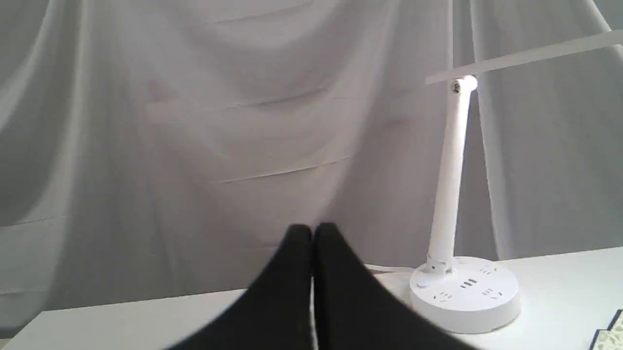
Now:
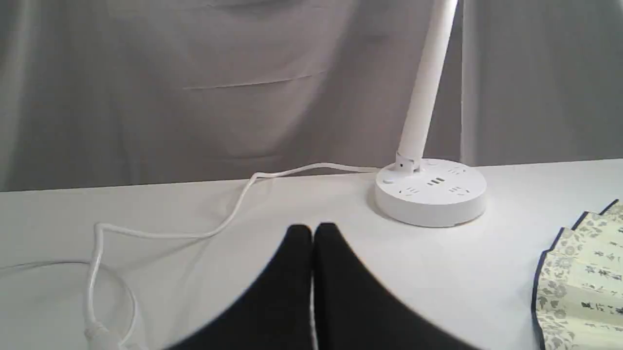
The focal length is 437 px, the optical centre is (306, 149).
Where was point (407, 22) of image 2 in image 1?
[424, 107]
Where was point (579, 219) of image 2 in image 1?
[613, 318]
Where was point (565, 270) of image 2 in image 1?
out of view
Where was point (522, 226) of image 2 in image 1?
[558, 329]
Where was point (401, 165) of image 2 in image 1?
[433, 267]
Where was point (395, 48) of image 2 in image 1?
[416, 132]
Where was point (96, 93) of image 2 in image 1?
[135, 190]
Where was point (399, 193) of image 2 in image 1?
[433, 299]
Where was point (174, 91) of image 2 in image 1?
[208, 184]
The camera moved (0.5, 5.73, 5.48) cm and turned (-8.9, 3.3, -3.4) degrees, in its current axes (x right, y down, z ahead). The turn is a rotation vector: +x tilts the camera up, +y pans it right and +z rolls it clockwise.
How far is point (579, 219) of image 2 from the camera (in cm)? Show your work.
In image 1: (613, 318)
Lens distortion: small
Without the rotation = (613, 318) rotated by (8.9, -3.3, 3.4) degrees = (556, 255)
Shift in y = 255 - 219 = 36 px
Pixels from centre = 255 - 149 = 106 px
Depth = (focal length · move down - pixels from centre · move ahead) / shift = (437 · 5.73 - 106 · 5.48) / 36 = (2504.01 - 580.88) / 36 = 1923.13 / 36 = 53.4 cm
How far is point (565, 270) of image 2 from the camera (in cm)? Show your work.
In image 1: out of view, so can't triangulate
Depth by eye ≈ 44.3 cm
